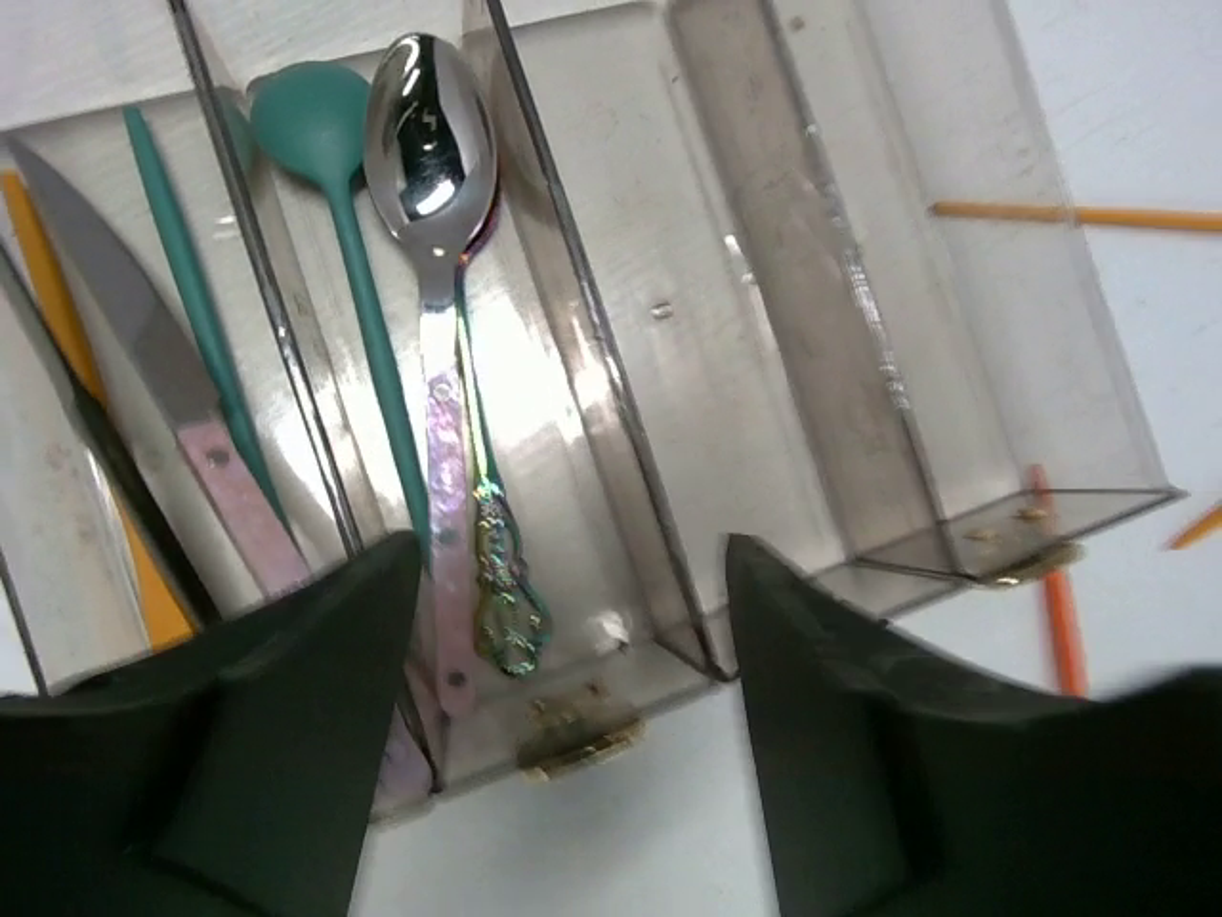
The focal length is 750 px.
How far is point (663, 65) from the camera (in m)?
0.274
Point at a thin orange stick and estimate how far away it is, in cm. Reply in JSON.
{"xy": [1058, 593], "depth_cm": 29.0}
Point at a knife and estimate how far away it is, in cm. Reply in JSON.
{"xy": [172, 371], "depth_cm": 21.1}
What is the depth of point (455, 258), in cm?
24.7
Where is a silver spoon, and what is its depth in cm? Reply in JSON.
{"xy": [430, 148], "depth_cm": 22.6}
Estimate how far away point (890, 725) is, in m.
0.060
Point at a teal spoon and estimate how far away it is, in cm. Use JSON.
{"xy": [308, 113], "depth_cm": 23.4}
